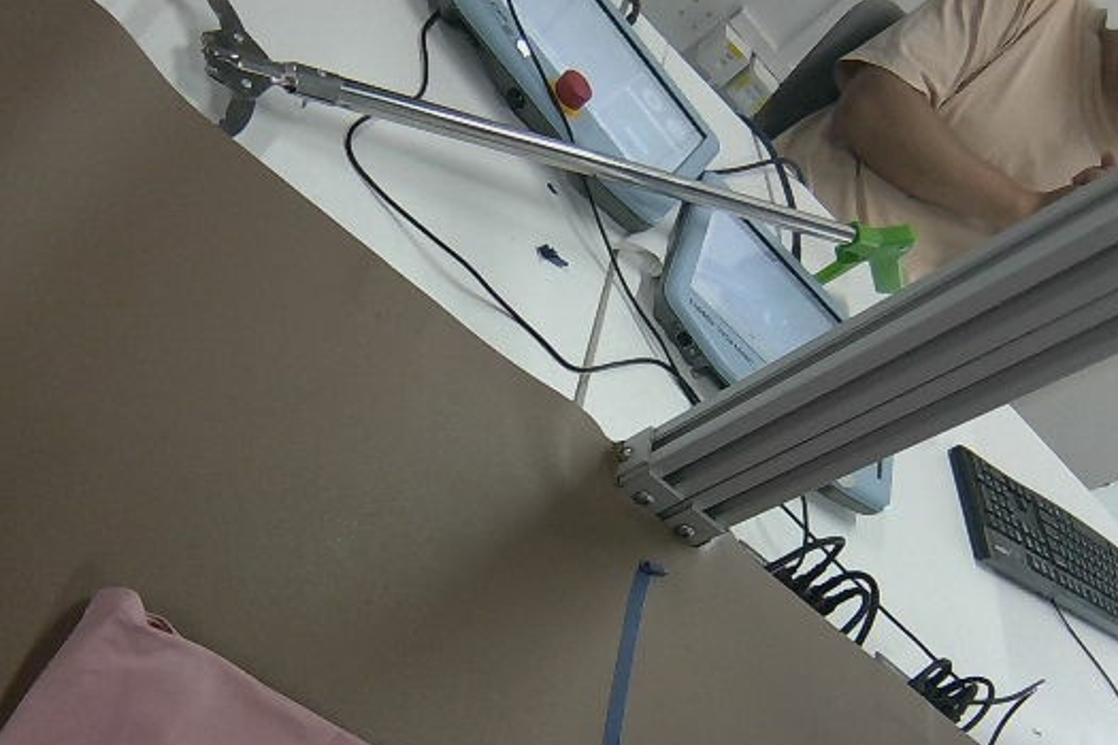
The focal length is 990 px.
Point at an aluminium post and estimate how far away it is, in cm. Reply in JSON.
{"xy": [863, 377], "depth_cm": 43.5}
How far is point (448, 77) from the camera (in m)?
0.763
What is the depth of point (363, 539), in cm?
40.6
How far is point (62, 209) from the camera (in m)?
0.375
